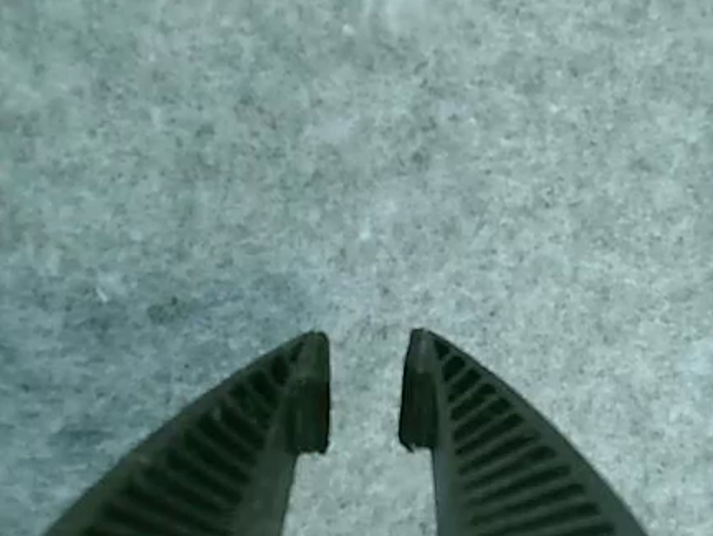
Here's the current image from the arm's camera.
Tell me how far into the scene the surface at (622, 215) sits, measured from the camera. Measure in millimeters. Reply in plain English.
The depth of the surface at (622, 215) is 180 mm.
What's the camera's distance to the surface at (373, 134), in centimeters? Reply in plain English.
The estimated depth of the surface at (373, 134) from the camera is 16.3 cm.
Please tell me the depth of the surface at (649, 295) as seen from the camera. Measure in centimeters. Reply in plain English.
The surface at (649, 295) lies at roughly 18.1 cm from the camera.
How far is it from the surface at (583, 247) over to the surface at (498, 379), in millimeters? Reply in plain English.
The surface at (498, 379) lies at a distance from the surface at (583, 247) of about 73 mm.
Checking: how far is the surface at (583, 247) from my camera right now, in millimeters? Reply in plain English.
The distance from the camera to the surface at (583, 247) is 176 mm.
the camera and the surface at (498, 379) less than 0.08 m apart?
no
